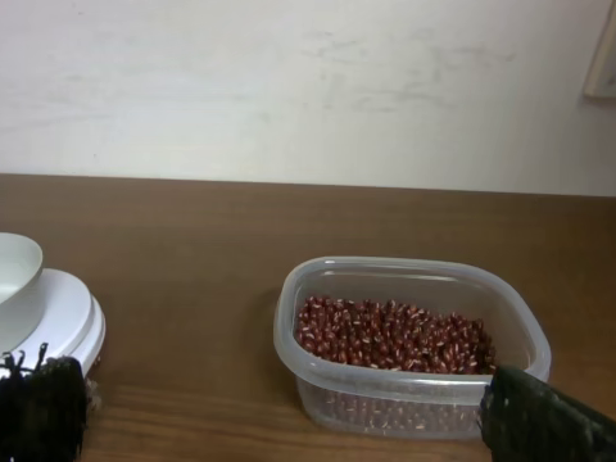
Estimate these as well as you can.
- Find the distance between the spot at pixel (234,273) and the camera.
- I'd estimate 42.4 centimetres.
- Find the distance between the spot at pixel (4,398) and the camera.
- I'd estimate 6.9 centimetres.
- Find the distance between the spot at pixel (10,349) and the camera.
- I'd estimate 26.7 centimetres.
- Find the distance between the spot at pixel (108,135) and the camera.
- I'd estimate 60.4 centimetres.
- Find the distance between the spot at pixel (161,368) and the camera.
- I'd estimate 31.3 centimetres.
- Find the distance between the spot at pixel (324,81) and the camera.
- I'd estimate 55.2 centimetres.
